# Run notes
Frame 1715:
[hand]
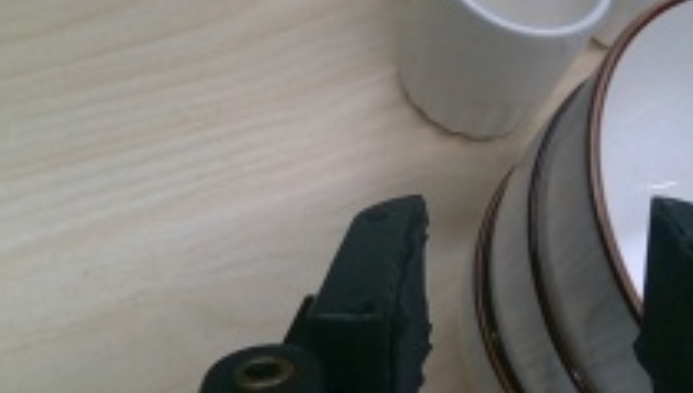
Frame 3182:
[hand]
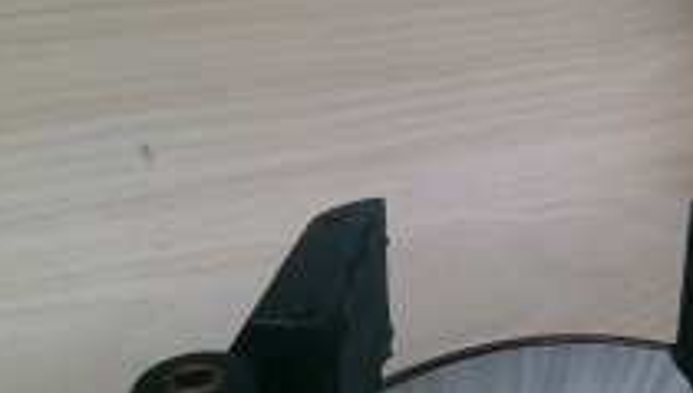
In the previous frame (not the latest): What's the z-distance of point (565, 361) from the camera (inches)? approximately 5.5 inches
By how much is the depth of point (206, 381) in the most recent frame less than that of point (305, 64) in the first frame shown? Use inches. 8.2 inches
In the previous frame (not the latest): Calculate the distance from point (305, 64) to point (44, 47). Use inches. approximately 3.5 inches
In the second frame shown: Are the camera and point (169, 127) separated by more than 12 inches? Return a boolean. false
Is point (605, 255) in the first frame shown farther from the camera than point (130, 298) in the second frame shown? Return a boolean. false
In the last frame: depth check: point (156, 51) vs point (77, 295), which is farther point (156, 51)
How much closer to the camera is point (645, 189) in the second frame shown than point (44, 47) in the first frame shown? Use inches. 2.7 inches
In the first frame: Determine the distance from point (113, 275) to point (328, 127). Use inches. approximately 3.5 inches
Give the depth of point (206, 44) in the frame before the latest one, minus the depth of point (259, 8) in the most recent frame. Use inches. 2.0 inches
